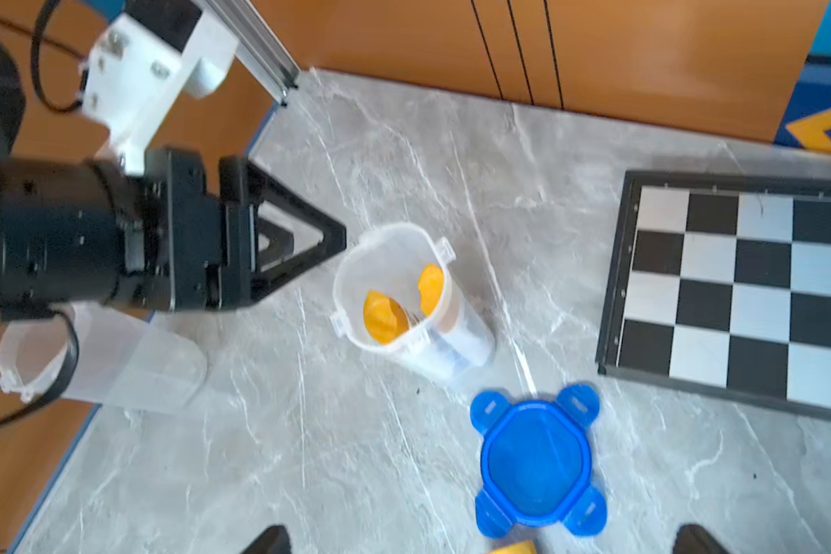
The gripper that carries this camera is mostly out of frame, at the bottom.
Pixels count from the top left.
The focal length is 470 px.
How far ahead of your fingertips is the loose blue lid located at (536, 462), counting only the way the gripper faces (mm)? 202 mm
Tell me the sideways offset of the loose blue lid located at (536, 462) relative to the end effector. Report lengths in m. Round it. Right: 0.04 m
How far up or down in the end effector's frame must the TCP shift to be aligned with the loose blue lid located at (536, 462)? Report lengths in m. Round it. Down: 0.19 m
